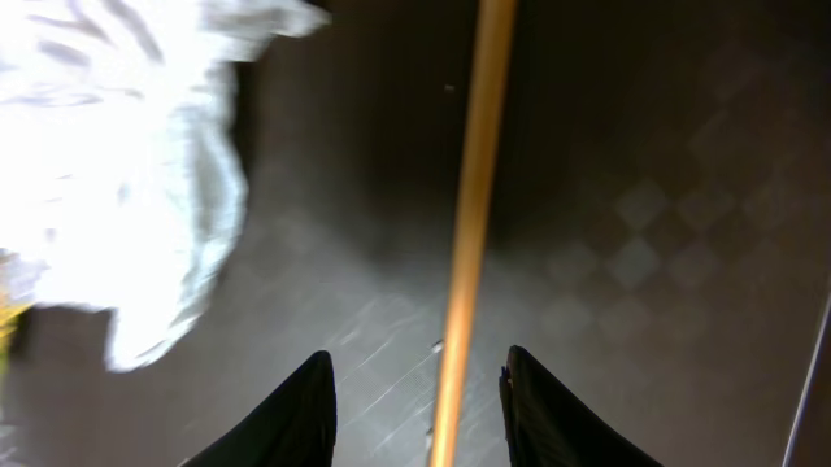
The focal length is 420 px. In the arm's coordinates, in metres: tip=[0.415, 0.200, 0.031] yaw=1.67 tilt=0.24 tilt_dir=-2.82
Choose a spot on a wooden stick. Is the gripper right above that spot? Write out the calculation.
Wooden stick: at (495, 27)
Spot straight below the gripper: (417, 321)
Offset right in the picture ≈ 0.020 m
Offset up in the picture ≈ 0.083 m
Picture right, in the arm's axes = (cos(yaw), sin(yaw)) = (cos(1.67), sin(1.67)) = (-0.099, 0.995)
Picture up, in the arm's axes = (-sin(yaw), cos(yaw)) = (-0.995, -0.099)
Move = offset right · picture right + offset up · picture up = 0.020 · (-0.099, 0.995) + 0.083 · (-0.995, -0.099) = (-0.085, 0.012) m
New position = tip + move = (0.415, 0.200) + (-0.085, 0.012) = (0.330, 0.212) m
Distance to move = √((-0.085)² + 0.012²) = 0.086 m
Lined up (within 0.02 m)? 0.086 ≥ 0.02, so no
